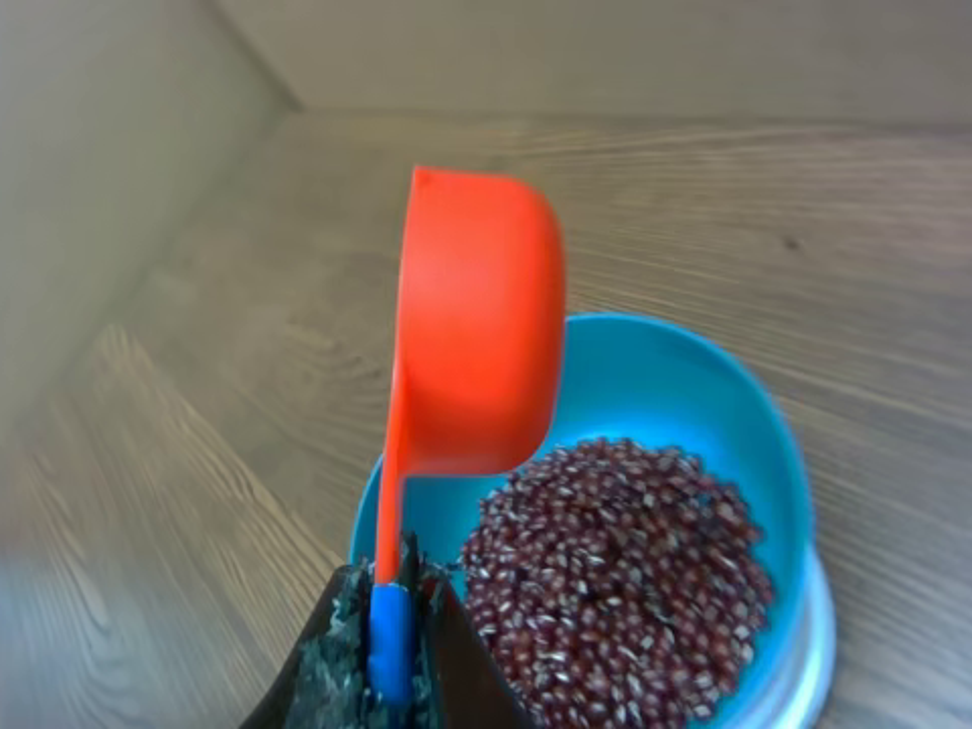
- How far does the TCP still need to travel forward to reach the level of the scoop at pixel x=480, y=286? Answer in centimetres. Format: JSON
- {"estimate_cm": 2.4}
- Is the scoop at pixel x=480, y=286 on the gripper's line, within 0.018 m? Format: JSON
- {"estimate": false}
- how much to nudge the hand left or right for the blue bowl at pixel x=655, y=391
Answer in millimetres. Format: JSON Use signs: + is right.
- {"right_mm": 99}
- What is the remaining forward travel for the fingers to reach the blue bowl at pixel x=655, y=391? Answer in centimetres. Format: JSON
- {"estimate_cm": 16.8}
